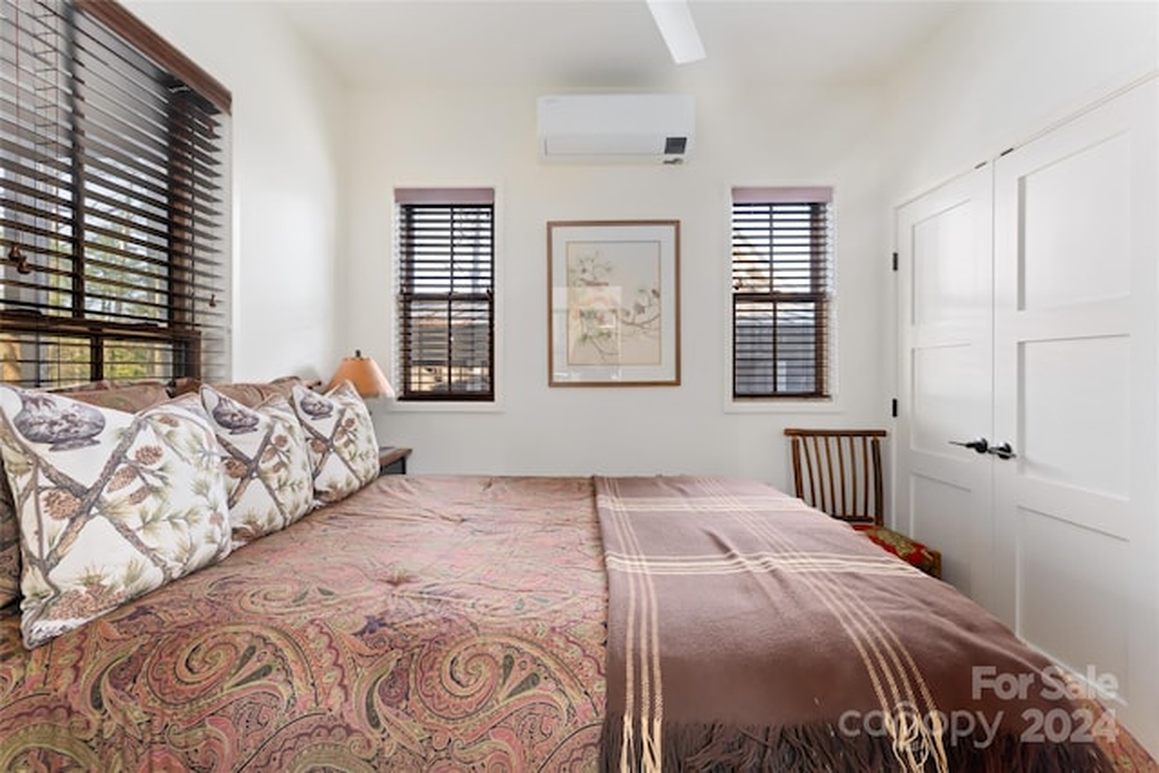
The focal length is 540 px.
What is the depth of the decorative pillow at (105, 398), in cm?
128.4
